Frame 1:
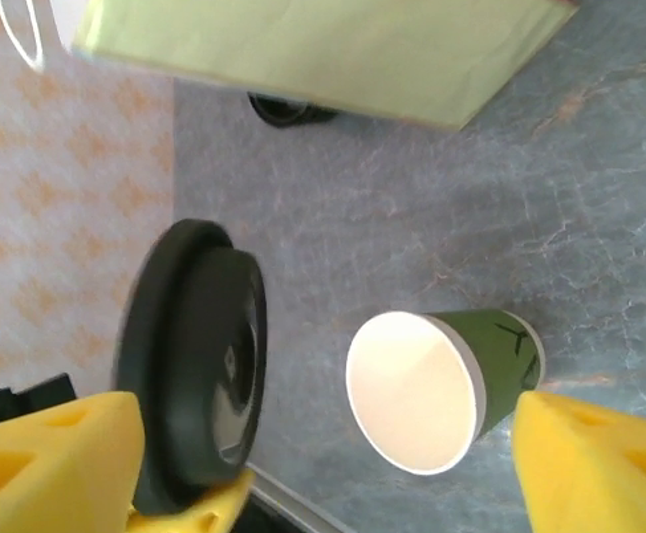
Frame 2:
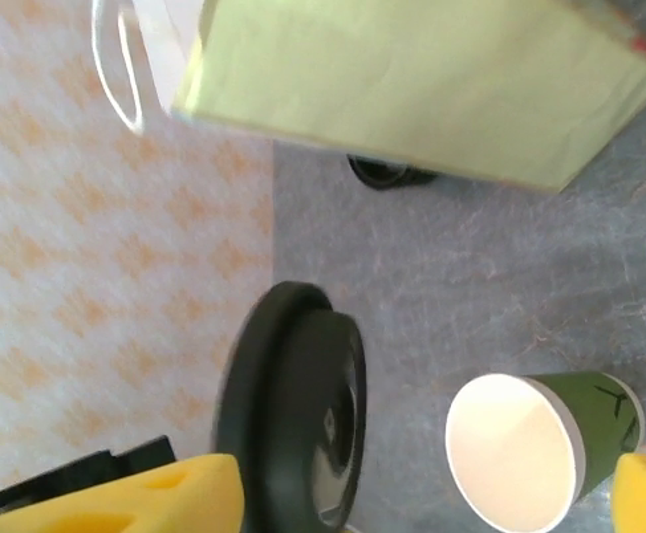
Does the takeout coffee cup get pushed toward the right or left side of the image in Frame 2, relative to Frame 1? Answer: right
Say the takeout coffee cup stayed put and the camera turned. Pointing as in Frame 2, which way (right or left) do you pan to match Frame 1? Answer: right
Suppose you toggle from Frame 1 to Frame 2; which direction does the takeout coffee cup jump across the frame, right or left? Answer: right
